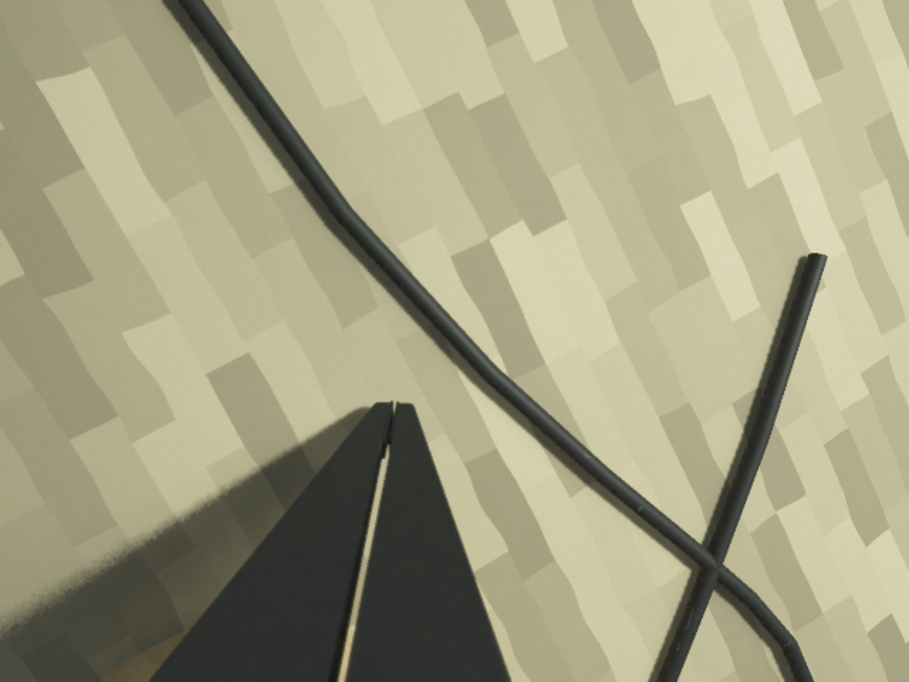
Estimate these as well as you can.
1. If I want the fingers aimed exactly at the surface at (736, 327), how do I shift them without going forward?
Right 95 millimetres, up 11 millimetres
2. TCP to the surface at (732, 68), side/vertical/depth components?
Right 92 millimetres, up 79 millimetres, forward 50 millimetres
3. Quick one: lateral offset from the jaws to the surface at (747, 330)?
Right 99 millimetres
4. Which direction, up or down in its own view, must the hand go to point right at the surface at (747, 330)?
Up
